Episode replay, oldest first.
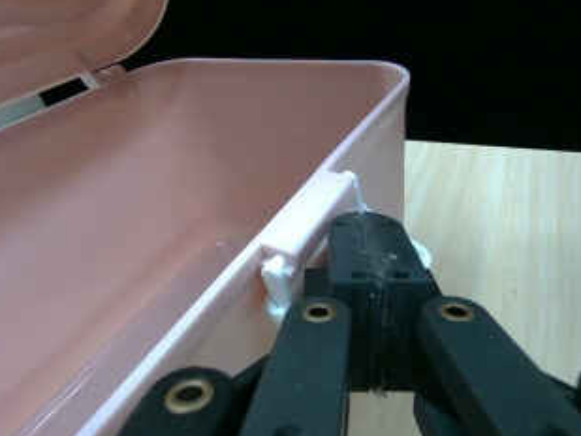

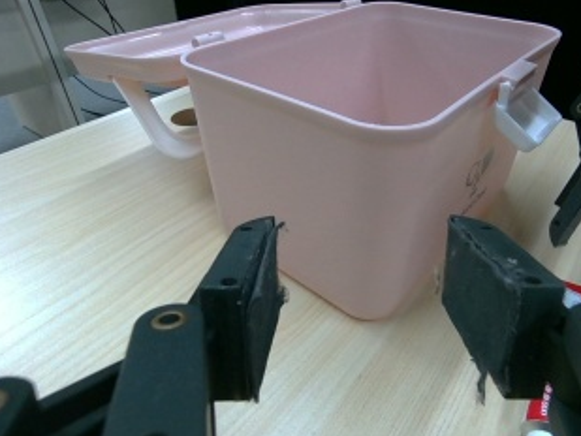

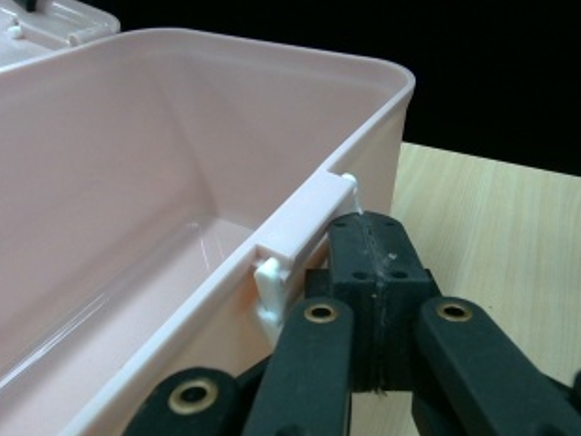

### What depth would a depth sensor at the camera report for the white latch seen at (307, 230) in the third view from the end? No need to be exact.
83 mm.

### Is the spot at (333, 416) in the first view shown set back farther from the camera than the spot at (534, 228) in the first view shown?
no

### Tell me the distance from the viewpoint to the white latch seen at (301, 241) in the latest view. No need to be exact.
I'd say 77 mm.

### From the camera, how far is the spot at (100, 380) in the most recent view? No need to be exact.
Looks like 205 mm.

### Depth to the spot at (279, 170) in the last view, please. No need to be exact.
About 241 mm from the camera.

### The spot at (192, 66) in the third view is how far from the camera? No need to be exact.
230 mm, roughly.

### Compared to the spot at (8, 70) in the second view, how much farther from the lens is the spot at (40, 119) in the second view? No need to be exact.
344 mm, approximately.

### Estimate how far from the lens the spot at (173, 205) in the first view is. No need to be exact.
The spot at (173, 205) in the first view sits about 273 mm away.

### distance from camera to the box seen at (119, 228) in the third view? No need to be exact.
The box seen at (119, 228) in the third view sits about 250 mm away.

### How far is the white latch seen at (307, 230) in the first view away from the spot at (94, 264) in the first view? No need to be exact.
Best guess: 189 mm.

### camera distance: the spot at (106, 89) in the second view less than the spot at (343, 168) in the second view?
no

